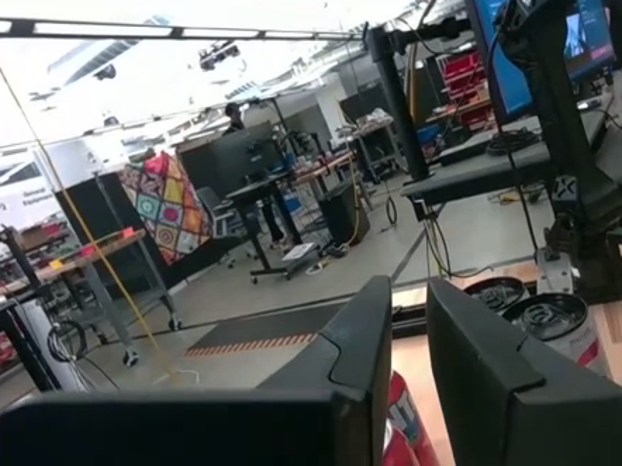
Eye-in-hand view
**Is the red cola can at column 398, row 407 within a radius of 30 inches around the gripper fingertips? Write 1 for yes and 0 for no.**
1

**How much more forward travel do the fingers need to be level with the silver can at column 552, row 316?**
0.149 metres.

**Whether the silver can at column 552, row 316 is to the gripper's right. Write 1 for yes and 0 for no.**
1

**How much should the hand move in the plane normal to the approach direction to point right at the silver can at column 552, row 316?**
Right by 0.105 metres and down by 0.099 metres.

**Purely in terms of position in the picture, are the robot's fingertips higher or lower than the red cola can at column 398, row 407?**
Higher.

